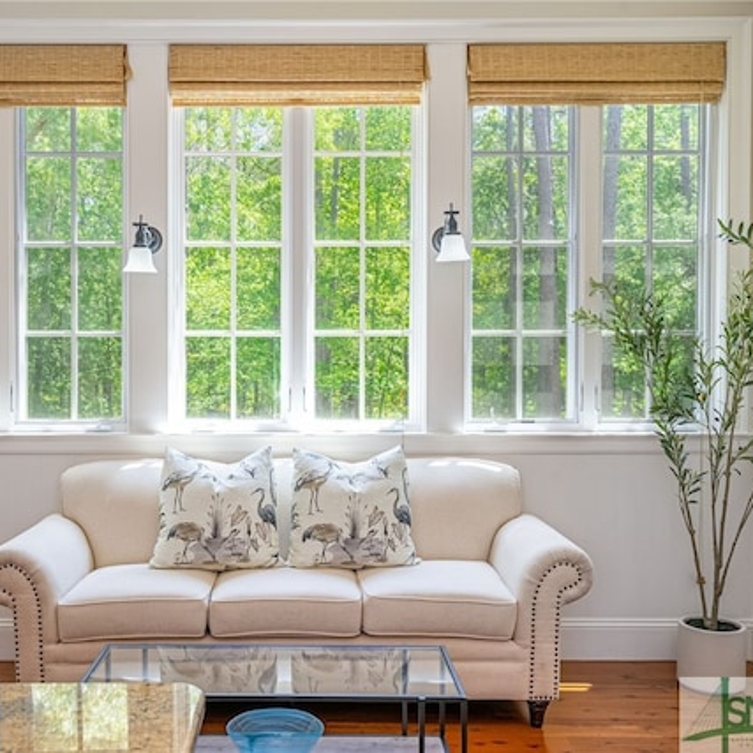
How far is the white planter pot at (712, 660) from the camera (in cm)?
374.6
